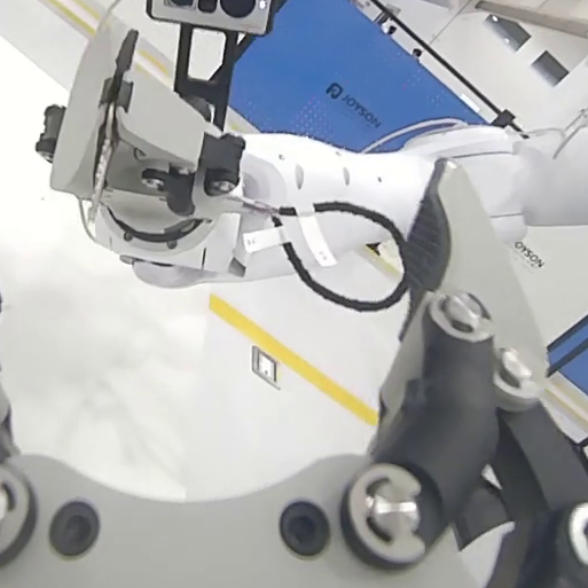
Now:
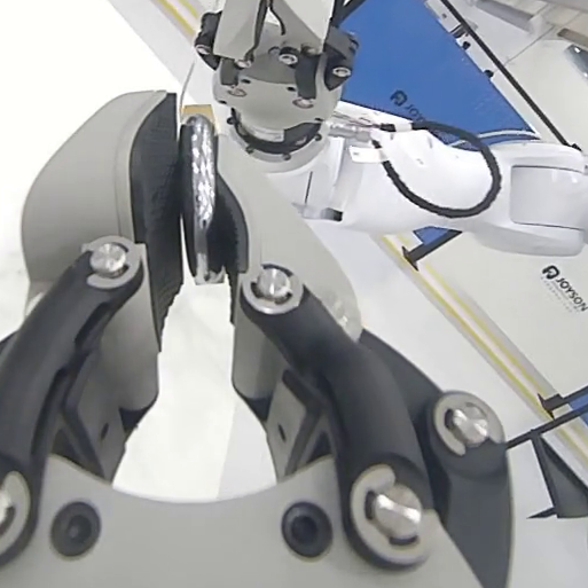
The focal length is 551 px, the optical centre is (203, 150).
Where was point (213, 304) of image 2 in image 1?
[153, 350]
